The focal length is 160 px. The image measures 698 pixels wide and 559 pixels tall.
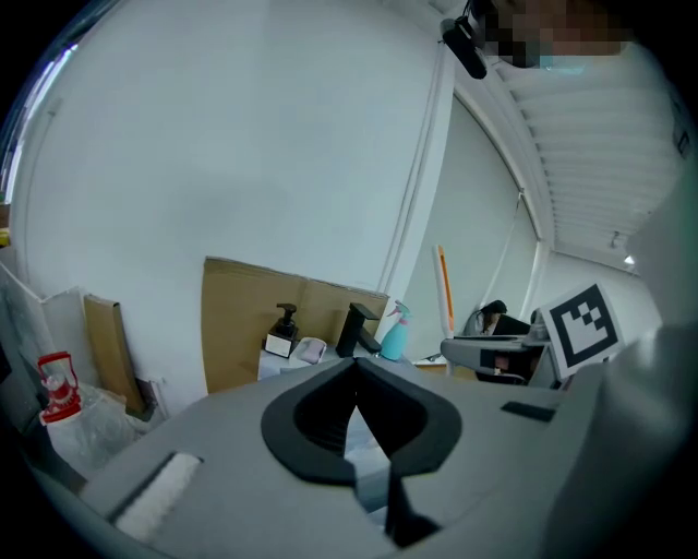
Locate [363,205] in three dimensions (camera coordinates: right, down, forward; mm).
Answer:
(42, -242, 523)

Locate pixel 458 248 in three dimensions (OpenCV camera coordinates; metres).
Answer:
(0.781, -0.217, 1.064)

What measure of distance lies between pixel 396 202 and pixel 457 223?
70.2 centimetres

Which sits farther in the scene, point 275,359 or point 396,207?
point 396,207

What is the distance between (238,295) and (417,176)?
756 mm

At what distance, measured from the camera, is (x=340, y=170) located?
1.516ft

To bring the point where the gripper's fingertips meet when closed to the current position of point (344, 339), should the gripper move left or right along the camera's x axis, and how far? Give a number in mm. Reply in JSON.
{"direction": "left", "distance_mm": 29}

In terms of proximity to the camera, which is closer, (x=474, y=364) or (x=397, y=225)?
(x=474, y=364)

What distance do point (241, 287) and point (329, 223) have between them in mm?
325

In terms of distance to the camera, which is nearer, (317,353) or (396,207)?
(317,353)

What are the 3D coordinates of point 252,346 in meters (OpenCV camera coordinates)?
(-0.317, 0.221, 0.462)

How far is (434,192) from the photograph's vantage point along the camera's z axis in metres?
0.590

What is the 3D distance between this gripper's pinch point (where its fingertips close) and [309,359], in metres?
0.344

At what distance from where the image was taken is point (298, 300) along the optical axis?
49.0 centimetres

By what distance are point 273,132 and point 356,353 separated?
737 mm

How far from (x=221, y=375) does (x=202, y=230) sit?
476mm

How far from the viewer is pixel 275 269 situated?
45.7cm

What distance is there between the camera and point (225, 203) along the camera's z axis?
360 mm

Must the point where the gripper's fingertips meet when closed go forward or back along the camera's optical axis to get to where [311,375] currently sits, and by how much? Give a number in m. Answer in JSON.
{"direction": "back", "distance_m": 0.029}

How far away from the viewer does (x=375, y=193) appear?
1.732 ft

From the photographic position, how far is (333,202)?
0.480 m

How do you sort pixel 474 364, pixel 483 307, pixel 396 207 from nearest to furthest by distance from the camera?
pixel 474 364, pixel 396 207, pixel 483 307

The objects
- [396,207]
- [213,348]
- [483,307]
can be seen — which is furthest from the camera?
[483,307]

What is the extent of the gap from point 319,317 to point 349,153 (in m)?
0.544

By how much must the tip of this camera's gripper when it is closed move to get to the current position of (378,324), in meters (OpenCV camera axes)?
(0.101, 0.128, 0.514)

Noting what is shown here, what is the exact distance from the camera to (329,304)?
53.1 cm

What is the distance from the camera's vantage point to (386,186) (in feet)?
1.761
